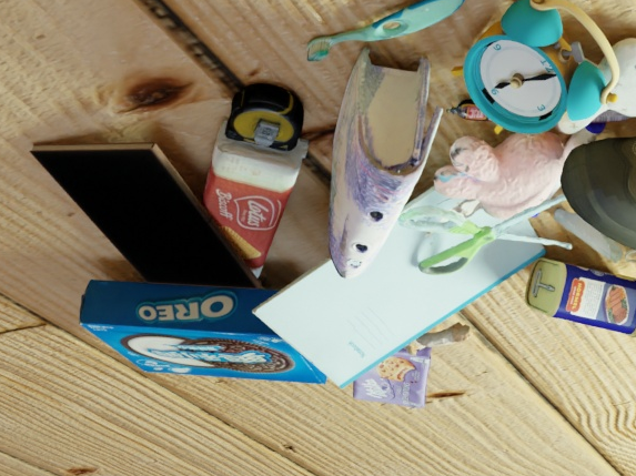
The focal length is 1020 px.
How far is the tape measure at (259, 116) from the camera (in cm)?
84.2
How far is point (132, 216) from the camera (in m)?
0.970
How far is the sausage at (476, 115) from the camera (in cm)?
81.8
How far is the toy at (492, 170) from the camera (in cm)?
86.2
